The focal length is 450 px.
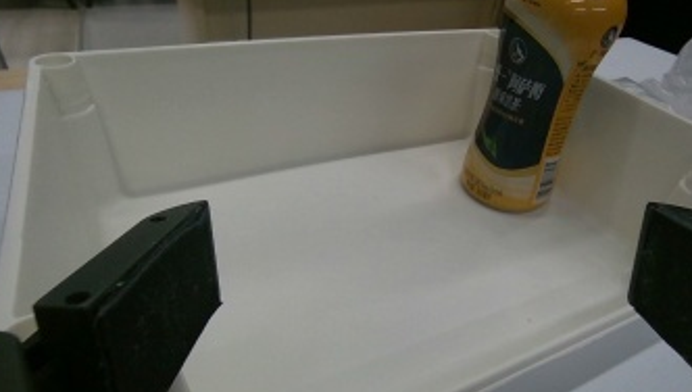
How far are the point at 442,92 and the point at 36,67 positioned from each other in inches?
9.67

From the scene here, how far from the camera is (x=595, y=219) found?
0.902 feet

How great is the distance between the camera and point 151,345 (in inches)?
2.92

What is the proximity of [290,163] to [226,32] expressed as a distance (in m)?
1.440

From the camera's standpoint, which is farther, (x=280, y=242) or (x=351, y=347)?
(x=280, y=242)

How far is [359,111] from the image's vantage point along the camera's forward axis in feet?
1.035

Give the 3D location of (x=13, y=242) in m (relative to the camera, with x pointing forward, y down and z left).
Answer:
(0.128, 0.013, 0.090)

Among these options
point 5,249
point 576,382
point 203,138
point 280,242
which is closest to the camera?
point 5,249

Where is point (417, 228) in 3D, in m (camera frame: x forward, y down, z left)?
(0.268, 0.019, -0.043)

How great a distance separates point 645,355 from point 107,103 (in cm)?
30.1

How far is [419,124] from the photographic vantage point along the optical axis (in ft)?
1.113

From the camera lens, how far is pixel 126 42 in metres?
2.395

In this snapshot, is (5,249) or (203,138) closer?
(5,249)

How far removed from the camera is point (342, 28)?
1711 mm

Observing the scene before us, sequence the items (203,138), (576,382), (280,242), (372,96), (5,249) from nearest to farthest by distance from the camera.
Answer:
1. (5,249)
2. (576,382)
3. (280,242)
4. (203,138)
5. (372,96)

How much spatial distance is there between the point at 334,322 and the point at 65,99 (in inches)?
6.88

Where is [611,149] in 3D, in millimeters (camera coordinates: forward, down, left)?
(261, -28, -159)

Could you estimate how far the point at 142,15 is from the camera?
2.754 metres

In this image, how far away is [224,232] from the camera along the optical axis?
0.255 m

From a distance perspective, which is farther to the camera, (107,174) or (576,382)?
(107,174)

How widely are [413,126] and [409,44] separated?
0.059 meters

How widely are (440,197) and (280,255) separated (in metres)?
0.114

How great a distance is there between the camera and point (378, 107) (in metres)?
0.320
